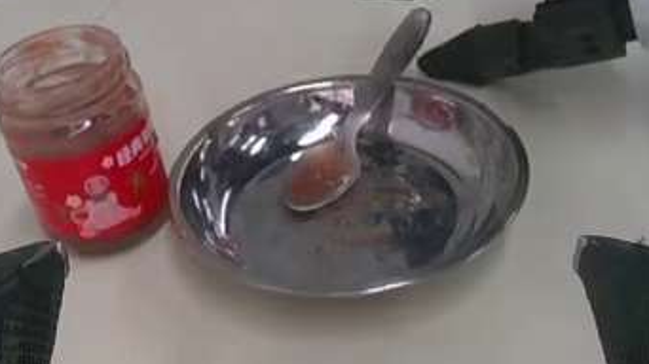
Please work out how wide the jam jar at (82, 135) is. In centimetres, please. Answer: About 5.3 cm.
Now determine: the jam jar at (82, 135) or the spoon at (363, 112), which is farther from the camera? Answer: The spoon.
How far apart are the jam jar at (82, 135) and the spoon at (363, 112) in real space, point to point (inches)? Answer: About 5.0 in.
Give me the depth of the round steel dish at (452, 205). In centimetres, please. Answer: About 29.3 cm.
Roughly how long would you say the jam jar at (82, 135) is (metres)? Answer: About 0.089 m.
